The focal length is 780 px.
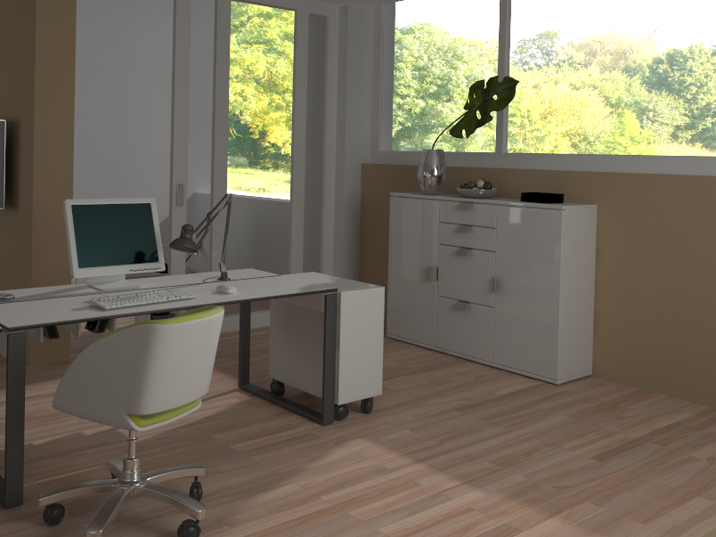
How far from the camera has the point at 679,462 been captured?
3.74 metres

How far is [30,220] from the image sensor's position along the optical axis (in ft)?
16.1

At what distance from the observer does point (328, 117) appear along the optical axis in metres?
6.49

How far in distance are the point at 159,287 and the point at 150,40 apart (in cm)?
515

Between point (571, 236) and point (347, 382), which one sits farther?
point (571, 236)

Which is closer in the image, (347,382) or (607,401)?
(347,382)

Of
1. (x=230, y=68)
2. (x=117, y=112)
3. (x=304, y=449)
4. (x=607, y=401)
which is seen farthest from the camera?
(x=117, y=112)

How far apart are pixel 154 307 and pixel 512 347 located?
254cm

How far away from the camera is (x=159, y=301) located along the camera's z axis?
3497 mm

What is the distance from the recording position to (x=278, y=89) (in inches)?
240

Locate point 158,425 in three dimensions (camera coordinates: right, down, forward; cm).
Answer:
(-69, 54, 282)

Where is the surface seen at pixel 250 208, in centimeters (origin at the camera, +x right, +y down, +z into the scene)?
(-83, -46, 608)

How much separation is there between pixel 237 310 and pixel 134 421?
339cm

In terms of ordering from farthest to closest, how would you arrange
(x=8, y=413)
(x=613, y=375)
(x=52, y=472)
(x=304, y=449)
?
1. (x=613, y=375)
2. (x=304, y=449)
3. (x=52, y=472)
4. (x=8, y=413)

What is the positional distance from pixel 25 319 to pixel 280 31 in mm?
3637

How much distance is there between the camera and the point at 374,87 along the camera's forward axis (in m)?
6.57

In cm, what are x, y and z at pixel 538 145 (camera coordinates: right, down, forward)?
(126, -85, 540)

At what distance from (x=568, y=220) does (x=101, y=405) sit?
3.04 m

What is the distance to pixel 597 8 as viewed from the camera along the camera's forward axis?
4946 mm

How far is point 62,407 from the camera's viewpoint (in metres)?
2.88

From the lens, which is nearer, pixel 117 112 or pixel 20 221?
pixel 20 221

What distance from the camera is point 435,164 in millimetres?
5606

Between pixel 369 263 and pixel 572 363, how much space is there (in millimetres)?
2194
